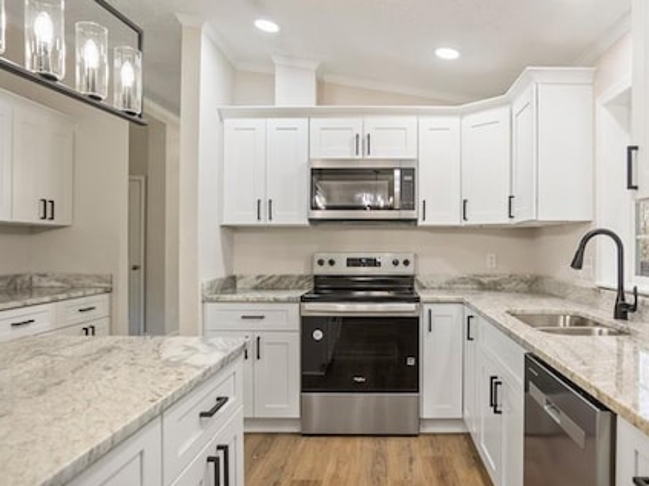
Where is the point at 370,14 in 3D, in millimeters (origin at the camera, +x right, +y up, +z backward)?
(286, 1361, -2379)

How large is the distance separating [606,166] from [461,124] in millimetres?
1087

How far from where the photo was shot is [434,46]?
2.61 metres

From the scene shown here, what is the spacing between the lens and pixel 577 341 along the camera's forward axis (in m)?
1.42

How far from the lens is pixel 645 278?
6.24ft

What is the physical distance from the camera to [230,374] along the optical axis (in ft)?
5.02

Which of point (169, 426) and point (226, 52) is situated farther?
point (226, 52)

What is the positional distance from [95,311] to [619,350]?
3818 mm

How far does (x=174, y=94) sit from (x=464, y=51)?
10.6 ft

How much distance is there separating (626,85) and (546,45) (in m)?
0.63

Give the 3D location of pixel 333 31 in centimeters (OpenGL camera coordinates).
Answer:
(8, 139, -267)

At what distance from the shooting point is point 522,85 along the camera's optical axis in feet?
7.99

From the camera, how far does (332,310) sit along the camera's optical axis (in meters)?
2.82

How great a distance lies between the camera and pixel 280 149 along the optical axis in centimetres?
316

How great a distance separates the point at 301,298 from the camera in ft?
9.56

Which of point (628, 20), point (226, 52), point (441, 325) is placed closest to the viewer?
point (628, 20)

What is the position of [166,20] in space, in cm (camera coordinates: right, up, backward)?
(-104, 152, -295)

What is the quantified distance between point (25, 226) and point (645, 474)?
4429 millimetres

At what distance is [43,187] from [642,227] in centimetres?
430

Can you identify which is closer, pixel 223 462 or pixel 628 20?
pixel 223 462

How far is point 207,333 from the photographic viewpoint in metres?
2.99

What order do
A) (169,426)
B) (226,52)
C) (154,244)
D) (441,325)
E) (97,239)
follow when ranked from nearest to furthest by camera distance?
(169,426)
(441,325)
(226,52)
(97,239)
(154,244)

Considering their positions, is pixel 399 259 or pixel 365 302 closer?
pixel 365 302
